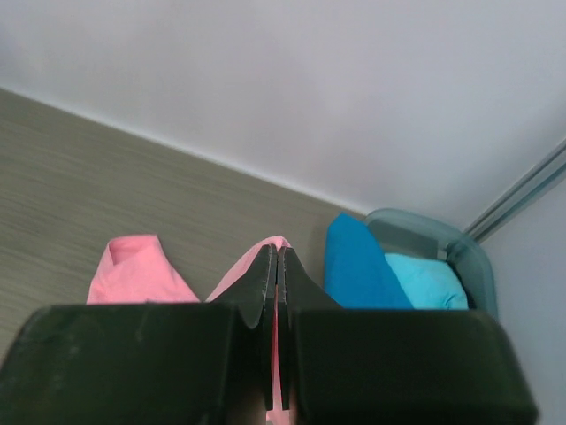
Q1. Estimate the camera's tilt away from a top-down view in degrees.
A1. 36°.

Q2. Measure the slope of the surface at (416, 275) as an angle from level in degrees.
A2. 4°.

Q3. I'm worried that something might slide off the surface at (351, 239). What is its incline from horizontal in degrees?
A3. 14°.

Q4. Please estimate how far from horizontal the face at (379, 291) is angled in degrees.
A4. 31°.

